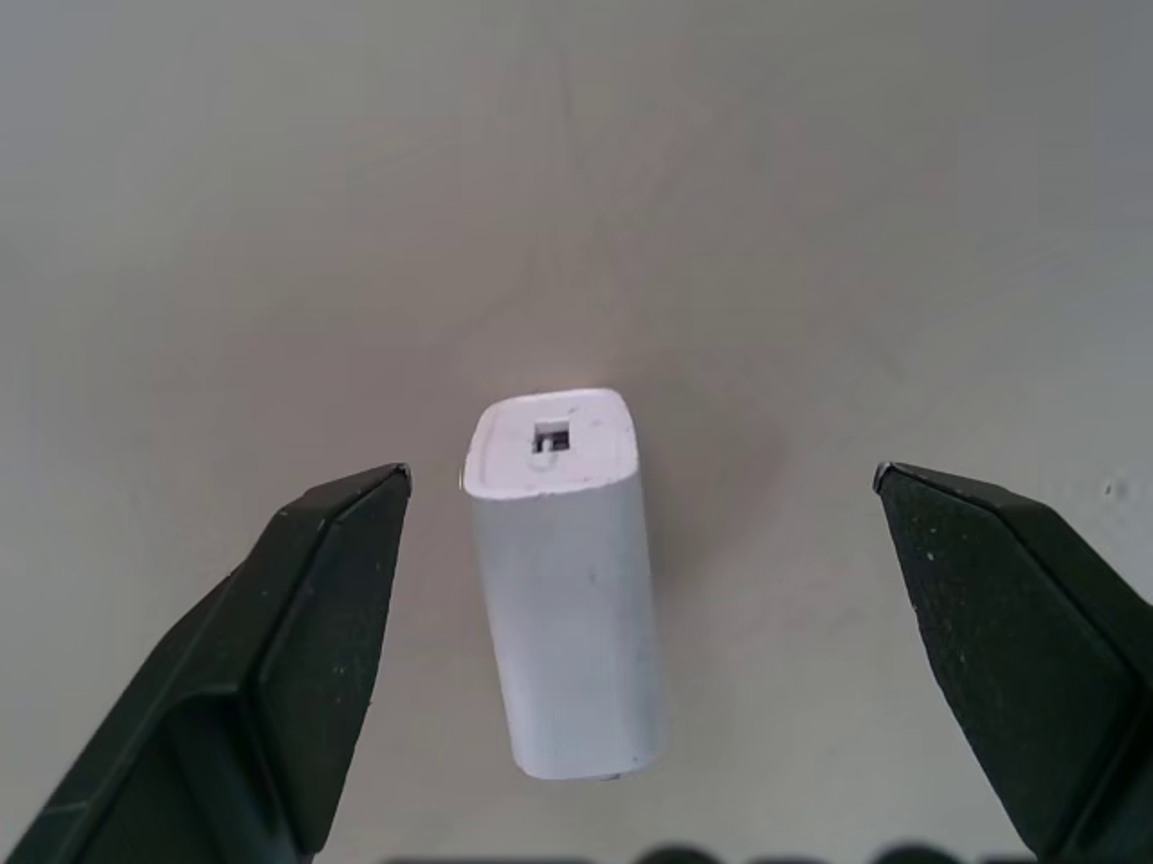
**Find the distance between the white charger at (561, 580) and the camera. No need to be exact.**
10 cm.

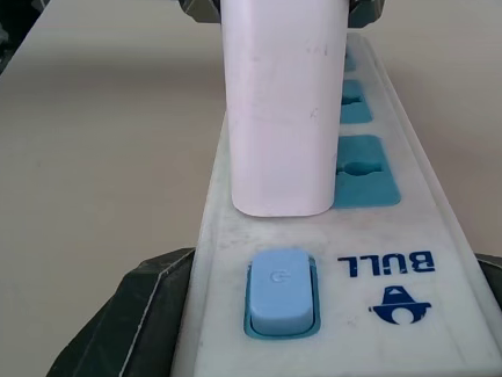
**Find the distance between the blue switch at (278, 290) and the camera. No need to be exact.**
8 cm.

